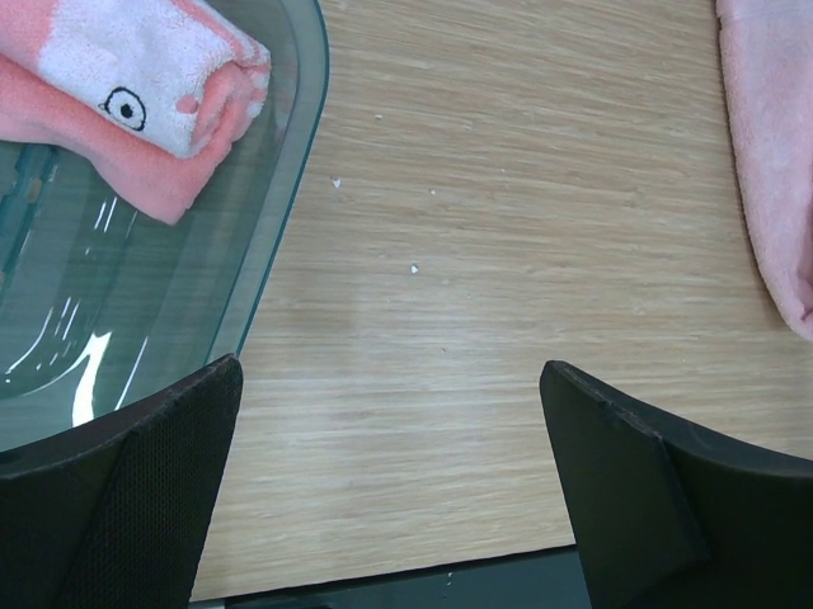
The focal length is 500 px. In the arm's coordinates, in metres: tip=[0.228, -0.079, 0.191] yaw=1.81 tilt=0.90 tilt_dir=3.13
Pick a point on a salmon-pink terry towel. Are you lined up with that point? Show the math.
Salmon-pink terry towel: at (159, 183)
Spot straight below the gripper: (314, 330)
Gap right in the picture ≈ -0.086 m
Gap up in the picture ≈ 0.082 m
Picture right, in the arm's axes = (cos(yaw), sin(yaw)) = (cos(1.81), sin(1.81)) = (-0.237, 0.972)
Picture up, in the arm's axes = (-sin(yaw), cos(yaw)) = (-0.972, -0.237)
Move = gap right * picture right + gap up * picture up = -0.086 * (-0.237, 0.972) + 0.082 * (-0.972, -0.237) = (-0.059, -0.103) m
Target = tip + move = (0.228, -0.079) + (-0.059, -0.103) = (0.169, -0.182) m
Length of the move = sqrt((-0.059)^2 + (-0.103)^2) = 0.119 m
Lined up (within 0.02 m)? 0.119 >= 0.02, so no
